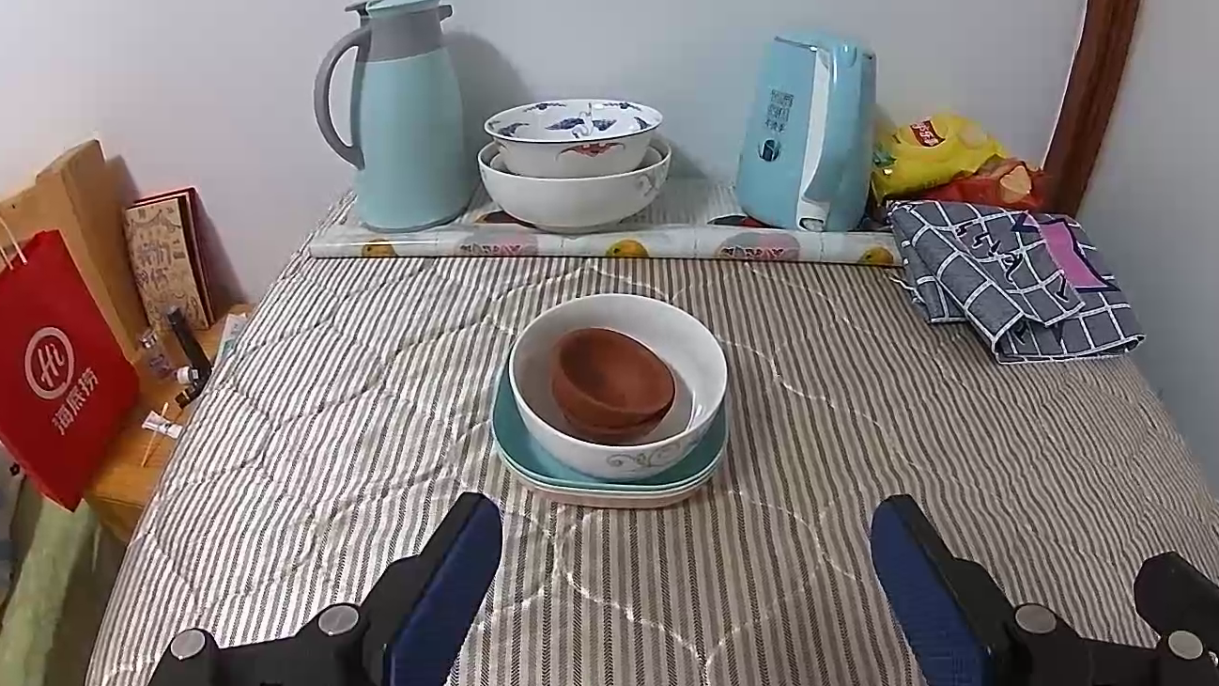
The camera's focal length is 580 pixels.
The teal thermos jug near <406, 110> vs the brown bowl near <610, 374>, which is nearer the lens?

brown bowl

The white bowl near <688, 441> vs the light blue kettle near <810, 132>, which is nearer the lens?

white bowl

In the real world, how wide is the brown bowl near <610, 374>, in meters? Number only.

0.072

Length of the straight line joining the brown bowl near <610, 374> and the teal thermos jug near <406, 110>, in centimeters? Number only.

35.6

